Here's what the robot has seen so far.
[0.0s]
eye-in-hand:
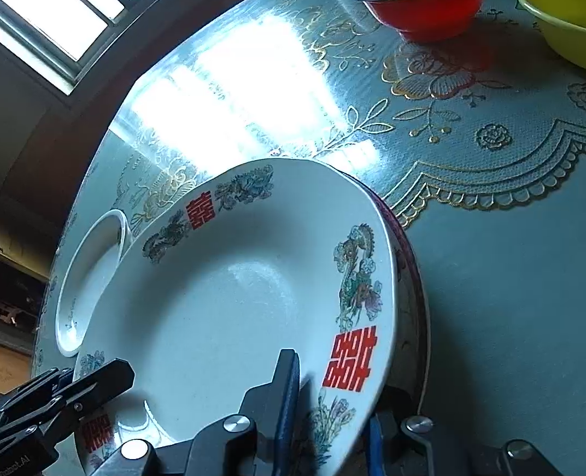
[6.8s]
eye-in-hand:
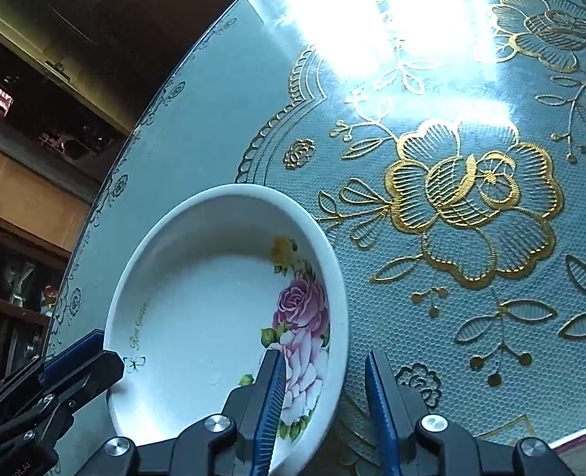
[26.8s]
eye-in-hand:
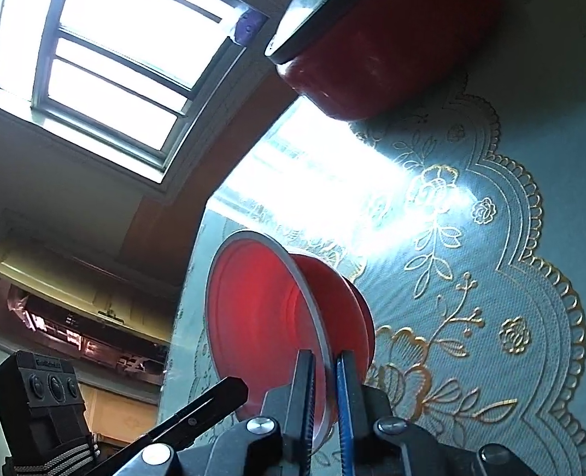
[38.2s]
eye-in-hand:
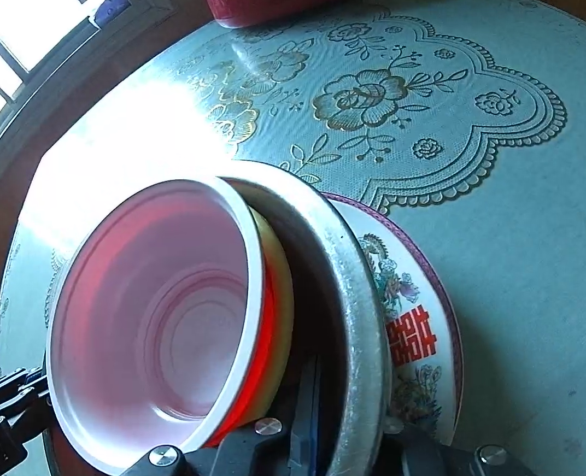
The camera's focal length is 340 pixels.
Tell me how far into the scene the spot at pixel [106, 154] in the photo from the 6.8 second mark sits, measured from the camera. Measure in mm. About 2488mm.
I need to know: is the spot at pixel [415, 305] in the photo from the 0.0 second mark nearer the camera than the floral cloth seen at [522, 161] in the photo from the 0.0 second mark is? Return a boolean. True
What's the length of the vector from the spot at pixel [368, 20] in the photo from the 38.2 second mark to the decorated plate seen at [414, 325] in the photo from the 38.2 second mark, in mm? About 412mm.
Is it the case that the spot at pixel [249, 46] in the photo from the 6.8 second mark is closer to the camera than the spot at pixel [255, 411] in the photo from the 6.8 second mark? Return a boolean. False
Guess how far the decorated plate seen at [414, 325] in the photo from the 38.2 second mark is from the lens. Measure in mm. About 120mm.
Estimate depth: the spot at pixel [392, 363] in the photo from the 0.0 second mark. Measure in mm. About 85mm.
